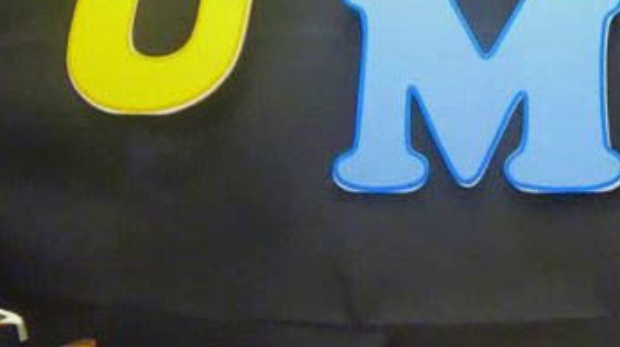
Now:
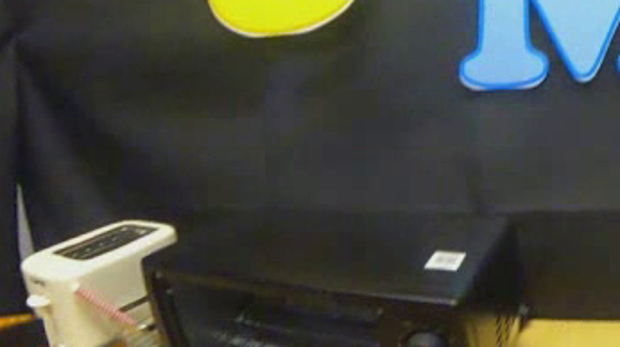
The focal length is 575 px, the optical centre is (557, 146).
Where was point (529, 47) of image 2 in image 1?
[409, 148]
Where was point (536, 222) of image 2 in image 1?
[417, 335]
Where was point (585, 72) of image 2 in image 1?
[468, 177]
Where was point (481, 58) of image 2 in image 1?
[356, 157]
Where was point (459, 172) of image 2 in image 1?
[329, 281]
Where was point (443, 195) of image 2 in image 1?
[314, 305]
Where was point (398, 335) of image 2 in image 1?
out of view
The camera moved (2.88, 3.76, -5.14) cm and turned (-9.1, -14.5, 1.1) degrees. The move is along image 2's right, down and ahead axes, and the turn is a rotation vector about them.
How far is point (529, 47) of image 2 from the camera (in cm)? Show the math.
Same point in image 1: (409, 148)
Lens distortion: too large to triangulate
Depth by eye ≈ 69.1 cm
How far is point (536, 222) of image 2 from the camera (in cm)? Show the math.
Same point in image 1: (417, 335)
Lens distortion: too large to triangulate
Depth by eye ≈ 71.8 cm
